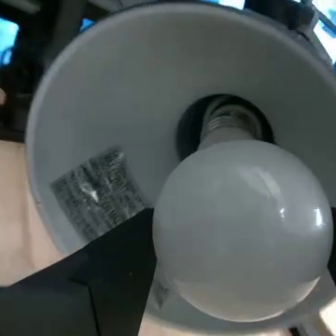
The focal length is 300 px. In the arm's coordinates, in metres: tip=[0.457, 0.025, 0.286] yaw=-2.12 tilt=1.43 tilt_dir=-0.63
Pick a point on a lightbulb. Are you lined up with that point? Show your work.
Lightbulb: pixel (237, 231)
Spot straight below the gripper: (242, 221)
Error right in the image ~ -0.012 m
Error up in the image ~ -0.025 m
Image right, in the arm's axes = (cos(yaw), sin(yaw)) = (cos(-2.12), sin(-2.12)) = (-0.522, -0.853)
Image up, in the arm's axes = (-sin(yaw), cos(yaw)) = (0.853, -0.522)
Move = error right * image right + error up * image up = -0.012 * (-0.522, -0.853) + (-0.025) * (0.853, -0.522) = (-0.015, 0.023) m
New position = tip + move = (0.457, 0.025) + (-0.015, 0.023) = (0.442, 0.048) m
Length of the move = sqrt((-0.015)**2 + 0.023**2) = 0.027 m
Lined up (within 0.02 m)? 0.027 >= 0.02, so no
